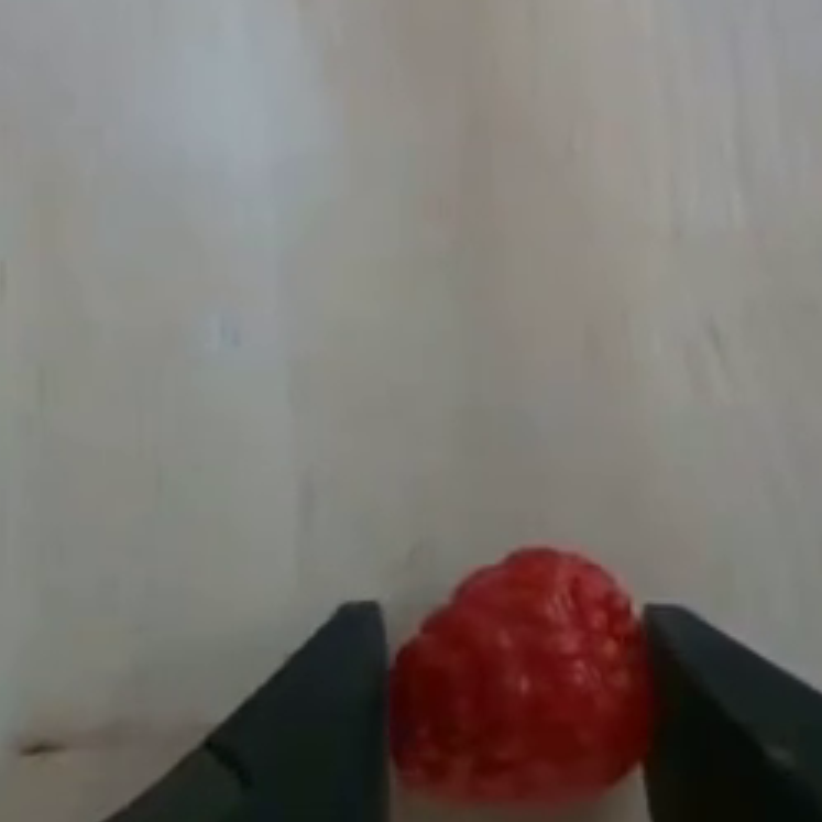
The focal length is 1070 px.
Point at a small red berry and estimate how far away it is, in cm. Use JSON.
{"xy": [516, 681], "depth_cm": 9.6}
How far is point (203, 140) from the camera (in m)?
0.127
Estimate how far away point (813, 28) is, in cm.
13.2
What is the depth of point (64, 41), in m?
0.130
